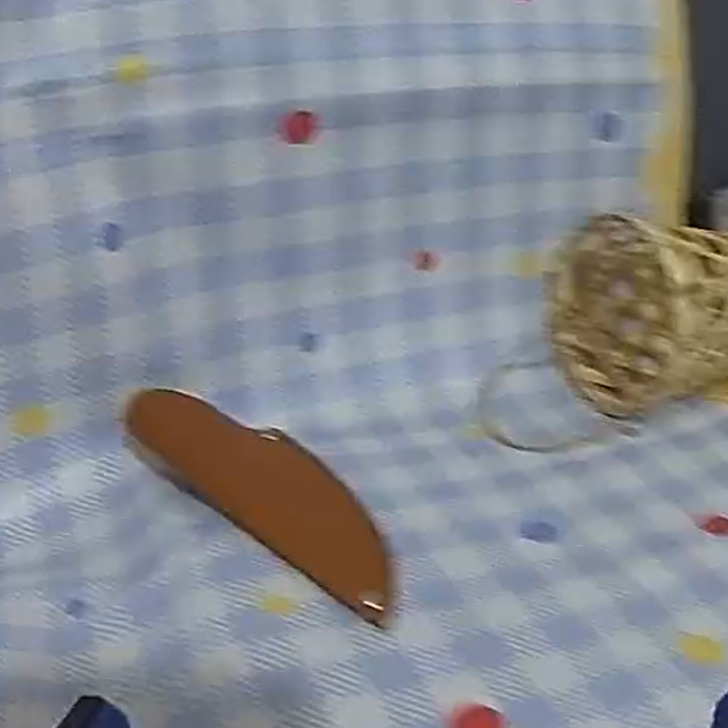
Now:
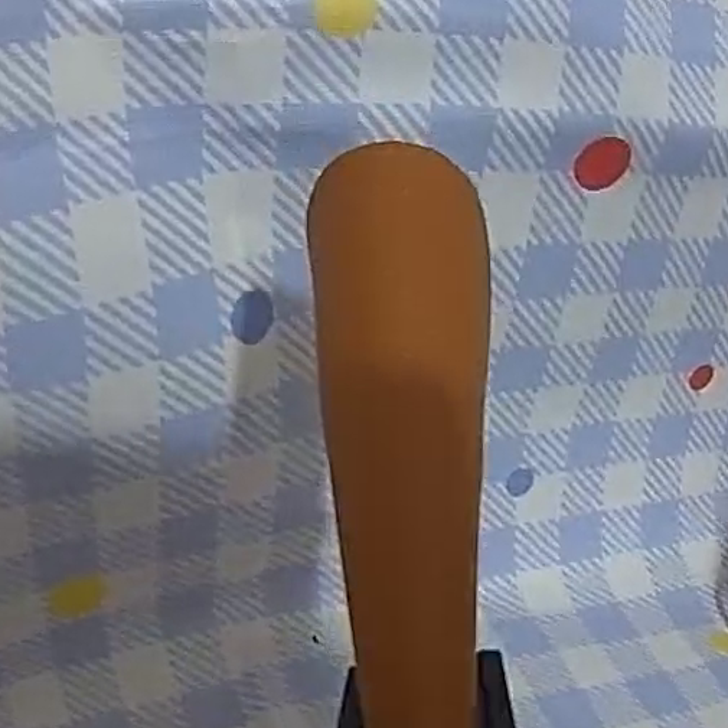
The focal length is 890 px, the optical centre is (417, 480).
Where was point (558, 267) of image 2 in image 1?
[290, 193]
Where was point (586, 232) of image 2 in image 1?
[302, 170]
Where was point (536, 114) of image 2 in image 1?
[247, 106]
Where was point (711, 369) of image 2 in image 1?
[433, 254]
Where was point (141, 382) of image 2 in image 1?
[55, 271]
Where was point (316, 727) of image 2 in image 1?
[179, 486]
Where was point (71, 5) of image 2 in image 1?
[1, 86]
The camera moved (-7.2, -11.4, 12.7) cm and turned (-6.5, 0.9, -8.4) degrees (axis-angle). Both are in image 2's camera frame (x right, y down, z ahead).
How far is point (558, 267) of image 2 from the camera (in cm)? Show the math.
Match in image 1: (290, 193)
Lens distortion: too large to triangulate
Depth ≈ 21.2 cm
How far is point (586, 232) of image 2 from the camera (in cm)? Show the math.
Match in image 1: (302, 170)
Lens distortion: too large to triangulate
Depth ≈ 20.7 cm
